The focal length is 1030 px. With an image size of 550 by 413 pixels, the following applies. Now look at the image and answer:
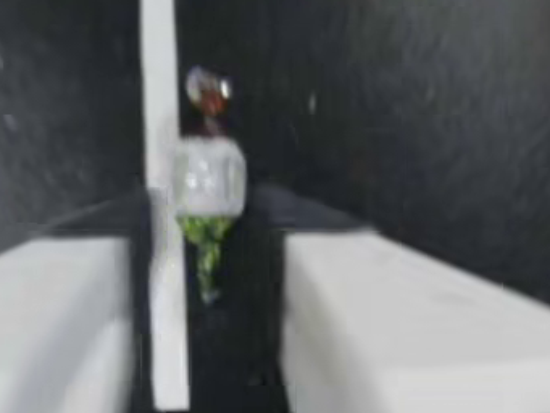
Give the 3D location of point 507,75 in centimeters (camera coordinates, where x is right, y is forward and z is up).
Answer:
(6.5, 29.7, 3.7)

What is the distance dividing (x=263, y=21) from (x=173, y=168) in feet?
0.171

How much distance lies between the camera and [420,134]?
0.950ft

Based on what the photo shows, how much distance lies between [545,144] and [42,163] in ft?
0.456

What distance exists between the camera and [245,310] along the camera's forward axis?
0.897 ft

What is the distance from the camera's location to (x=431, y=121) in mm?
291

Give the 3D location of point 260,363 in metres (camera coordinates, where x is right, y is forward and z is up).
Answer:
(-0.004, 0.269, -0.041)

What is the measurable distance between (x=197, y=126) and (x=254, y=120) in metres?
0.016

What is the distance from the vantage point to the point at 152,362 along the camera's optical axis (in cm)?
26.9

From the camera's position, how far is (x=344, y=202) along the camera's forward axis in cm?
28.2

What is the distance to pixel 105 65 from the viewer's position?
0.290 meters

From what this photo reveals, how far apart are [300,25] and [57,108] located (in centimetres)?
7.4

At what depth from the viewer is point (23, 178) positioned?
0.279 meters

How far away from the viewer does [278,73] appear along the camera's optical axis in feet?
0.960

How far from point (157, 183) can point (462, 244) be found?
0.275 feet

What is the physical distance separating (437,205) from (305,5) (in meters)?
0.070

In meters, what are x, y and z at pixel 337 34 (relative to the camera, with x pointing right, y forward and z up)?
(0.018, 0.298, 0.049)

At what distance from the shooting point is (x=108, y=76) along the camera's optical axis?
28.9cm
